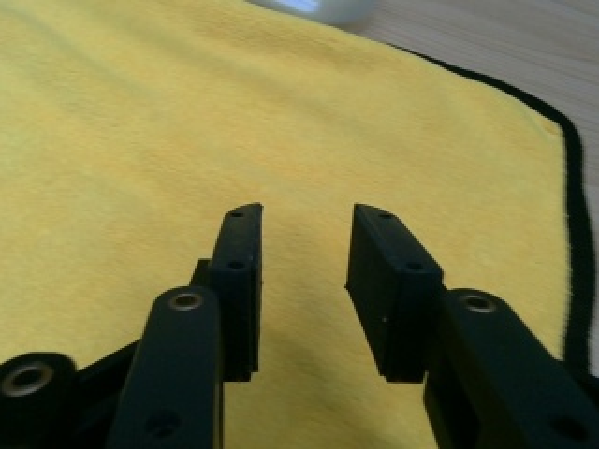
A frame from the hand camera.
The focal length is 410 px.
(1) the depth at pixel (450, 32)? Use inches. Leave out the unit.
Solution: 10
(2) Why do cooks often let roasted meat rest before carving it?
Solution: Resting helps the meat keep more of its juices when it is cut.
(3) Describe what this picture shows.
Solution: A black two-fingered gripper is held open over a yellow cloth with a black border, which lies on a pale wood-grain surface with part of a whitish object at the top edge.
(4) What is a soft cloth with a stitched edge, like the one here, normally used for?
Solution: It is normally used for wiping, drying or cleaning things.
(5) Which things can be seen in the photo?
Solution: Gripper, yellow cloth, pale wooden surface, part of a whitish object
